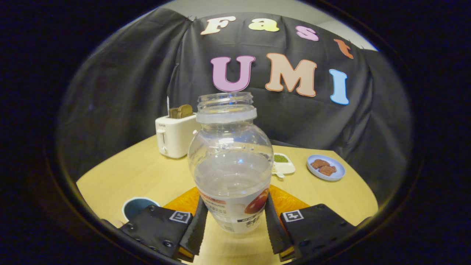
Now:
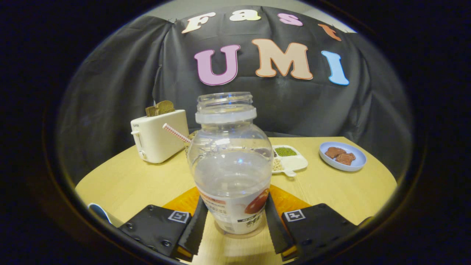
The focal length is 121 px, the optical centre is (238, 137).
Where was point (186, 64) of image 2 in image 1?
[202, 67]
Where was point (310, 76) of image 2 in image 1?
[313, 94]
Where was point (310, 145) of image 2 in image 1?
[301, 156]
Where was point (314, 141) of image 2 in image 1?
[305, 152]
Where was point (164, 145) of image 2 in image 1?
[184, 143]
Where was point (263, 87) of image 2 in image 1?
[270, 99]
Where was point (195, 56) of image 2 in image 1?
[212, 60]
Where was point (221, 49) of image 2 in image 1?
[237, 58]
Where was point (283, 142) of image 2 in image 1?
[279, 151]
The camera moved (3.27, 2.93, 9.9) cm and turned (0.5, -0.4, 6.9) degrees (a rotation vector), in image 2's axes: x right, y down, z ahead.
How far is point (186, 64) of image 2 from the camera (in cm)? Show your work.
Match in image 1: (202, 67)
Lens distortion: too large to triangulate
Depth ≈ 60.2 cm
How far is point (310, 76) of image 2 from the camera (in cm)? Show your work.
Match in image 1: (313, 94)
Lens distortion: too large to triangulate
Depth ≈ 48.5 cm
